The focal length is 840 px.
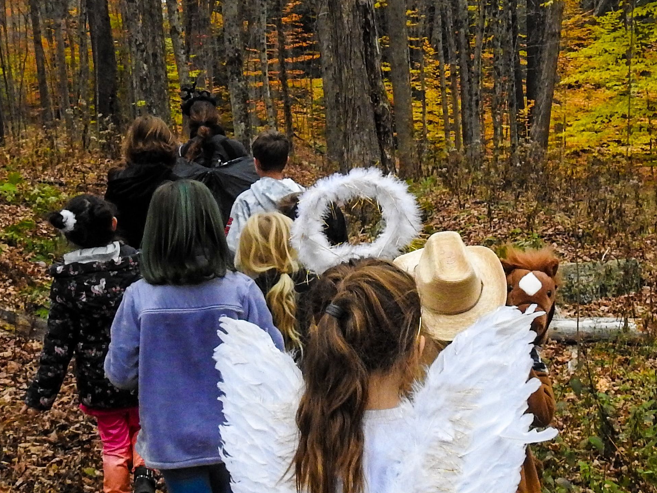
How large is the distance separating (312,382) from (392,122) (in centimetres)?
1506

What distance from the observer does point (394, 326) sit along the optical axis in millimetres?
2126

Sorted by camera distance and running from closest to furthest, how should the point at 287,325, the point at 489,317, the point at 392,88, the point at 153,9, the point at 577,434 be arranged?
the point at 489,317 < the point at 287,325 < the point at 577,434 < the point at 153,9 < the point at 392,88

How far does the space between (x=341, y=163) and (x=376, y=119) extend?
0.94 metres

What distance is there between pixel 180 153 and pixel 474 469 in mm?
6104

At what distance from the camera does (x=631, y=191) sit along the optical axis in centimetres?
1311

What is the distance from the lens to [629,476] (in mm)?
5177

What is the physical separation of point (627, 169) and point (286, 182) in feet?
37.4

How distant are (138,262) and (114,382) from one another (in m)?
1.19

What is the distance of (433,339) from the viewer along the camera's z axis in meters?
3.12

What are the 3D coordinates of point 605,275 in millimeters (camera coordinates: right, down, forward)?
(3087, 324, 9104)

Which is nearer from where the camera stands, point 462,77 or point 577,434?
point 577,434

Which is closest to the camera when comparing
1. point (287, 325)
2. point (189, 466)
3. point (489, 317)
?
point (489, 317)

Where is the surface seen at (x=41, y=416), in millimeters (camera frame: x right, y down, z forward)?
(-2216, 1326, 6634)

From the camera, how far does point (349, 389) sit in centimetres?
208

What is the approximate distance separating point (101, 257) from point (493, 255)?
248 centimetres

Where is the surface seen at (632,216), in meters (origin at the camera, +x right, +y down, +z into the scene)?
(4.29, -0.42, 11.49)

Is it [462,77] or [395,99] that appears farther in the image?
[462,77]

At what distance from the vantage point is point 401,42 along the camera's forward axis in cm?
1670

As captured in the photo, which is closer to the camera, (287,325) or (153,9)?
(287,325)

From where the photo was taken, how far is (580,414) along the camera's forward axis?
6.15m

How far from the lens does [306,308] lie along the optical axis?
8.17 feet

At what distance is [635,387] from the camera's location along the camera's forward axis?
258 inches
